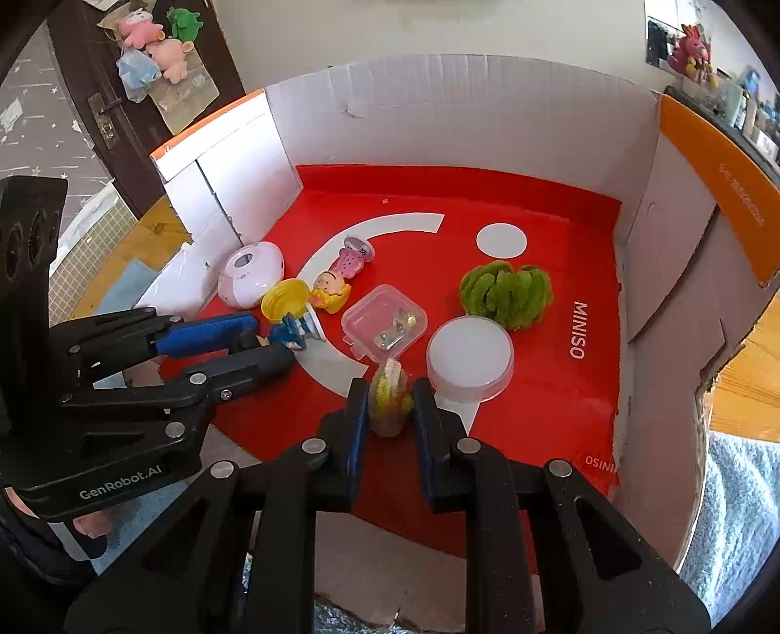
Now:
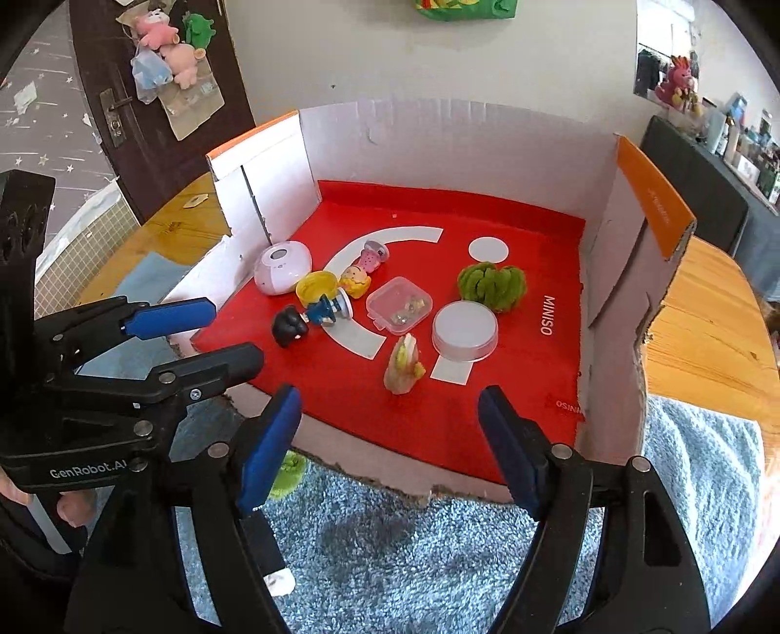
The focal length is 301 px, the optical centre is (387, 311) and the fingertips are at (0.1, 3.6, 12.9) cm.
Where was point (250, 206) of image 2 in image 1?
[213, 204]
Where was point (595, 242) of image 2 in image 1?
[633, 229]
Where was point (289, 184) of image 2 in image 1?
[258, 174]
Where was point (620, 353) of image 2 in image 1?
[675, 399]
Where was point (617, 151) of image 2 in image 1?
[659, 114]
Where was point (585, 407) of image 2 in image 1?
[620, 457]
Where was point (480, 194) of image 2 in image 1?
[490, 169]
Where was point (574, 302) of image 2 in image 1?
[610, 310]
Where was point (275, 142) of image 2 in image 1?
[236, 128]
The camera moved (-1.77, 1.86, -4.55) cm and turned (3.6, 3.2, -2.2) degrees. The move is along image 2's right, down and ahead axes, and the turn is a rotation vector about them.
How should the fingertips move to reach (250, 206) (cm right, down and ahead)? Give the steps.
Match in image 1: (213, 204)
Lens distortion: too large to triangulate
Depth by eye ≈ 22.3 cm
Right of the camera ≈ -11.5 cm
Down from the camera ≈ -8.8 cm
From the fingertips = (right, down, depth) - fingertips = (-11.5, -8.8, 22.3) - (0.1, 3.6, 12.9) = (-11.6, -12.4, 9.4) cm
Between the fingers? no
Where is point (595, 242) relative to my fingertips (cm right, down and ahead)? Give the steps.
Match in image 1: (633, 229)
Lens distortion: too large to triangulate
Depth by eye ≈ 19.6 cm
Right of the camera ≈ 16.7 cm
Down from the camera ≈ -5.5 cm
From the fingertips = (right, down, depth) - fingertips = (16.7, -5.5, 19.6) - (0.1, 3.6, 12.9) = (16.6, -9.1, 6.7) cm
Between the fingers? no
